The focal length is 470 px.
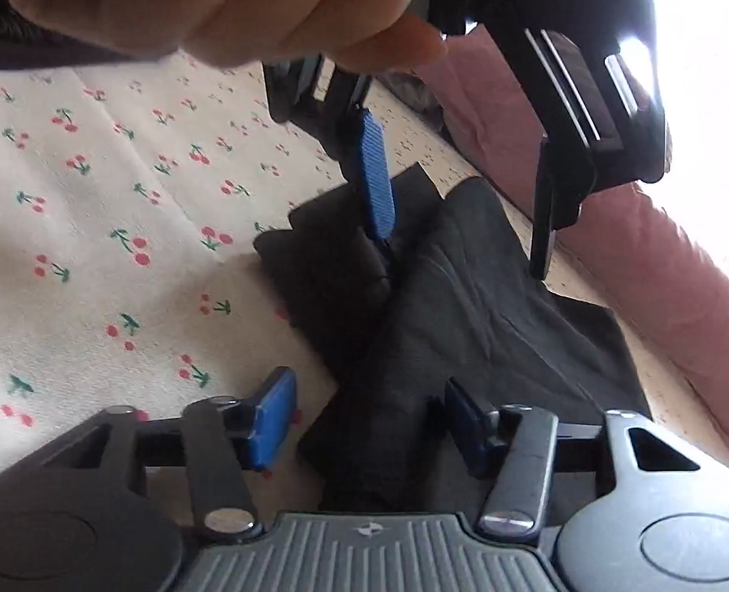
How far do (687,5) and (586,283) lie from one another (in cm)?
240.8

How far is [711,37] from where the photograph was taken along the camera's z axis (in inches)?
68.78

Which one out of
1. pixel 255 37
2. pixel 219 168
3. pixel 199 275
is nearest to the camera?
pixel 255 37

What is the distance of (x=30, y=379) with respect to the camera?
0.321 ft

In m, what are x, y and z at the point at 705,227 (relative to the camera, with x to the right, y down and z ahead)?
(1.886, -0.361, 2.108)

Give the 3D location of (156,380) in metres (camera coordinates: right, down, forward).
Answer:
(-0.059, 0.024, 0.124)

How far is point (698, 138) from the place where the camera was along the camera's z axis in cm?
200.4

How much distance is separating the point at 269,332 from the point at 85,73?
18.1 cm

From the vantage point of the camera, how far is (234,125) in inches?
10.56

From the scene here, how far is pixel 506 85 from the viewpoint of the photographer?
0.603 metres

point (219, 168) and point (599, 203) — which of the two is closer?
point (219, 168)

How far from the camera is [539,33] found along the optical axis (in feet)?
0.359

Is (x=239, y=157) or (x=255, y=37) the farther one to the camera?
(x=239, y=157)

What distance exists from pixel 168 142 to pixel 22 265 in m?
0.117

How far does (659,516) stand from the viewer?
53 mm

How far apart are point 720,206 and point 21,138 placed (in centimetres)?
286.3

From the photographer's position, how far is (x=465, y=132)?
0.655 metres

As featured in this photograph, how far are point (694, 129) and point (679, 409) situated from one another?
228.8 centimetres

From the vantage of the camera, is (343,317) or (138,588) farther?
(343,317)

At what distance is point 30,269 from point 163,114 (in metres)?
0.142

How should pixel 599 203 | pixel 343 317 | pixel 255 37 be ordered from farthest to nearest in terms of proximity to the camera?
pixel 599 203, pixel 343 317, pixel 255 37

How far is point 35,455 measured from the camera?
67 millimetres

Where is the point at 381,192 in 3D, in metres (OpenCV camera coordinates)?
(0.007, -0.043, 0.195)
